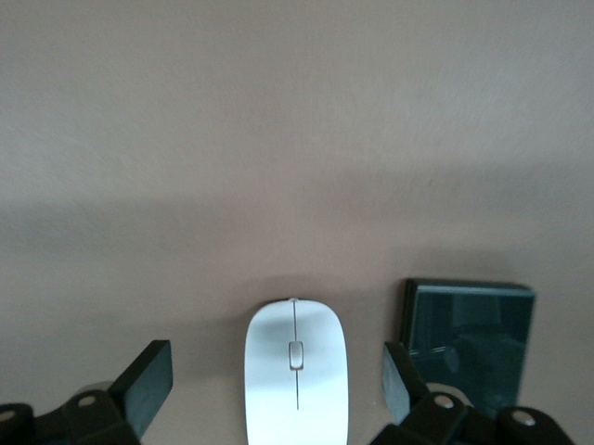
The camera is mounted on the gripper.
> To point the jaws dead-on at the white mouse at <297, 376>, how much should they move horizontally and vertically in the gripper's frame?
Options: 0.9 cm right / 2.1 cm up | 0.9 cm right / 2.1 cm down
0.9 cm right / 2.1 cm down
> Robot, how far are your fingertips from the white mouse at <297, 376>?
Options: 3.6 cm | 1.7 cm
3.6 cm
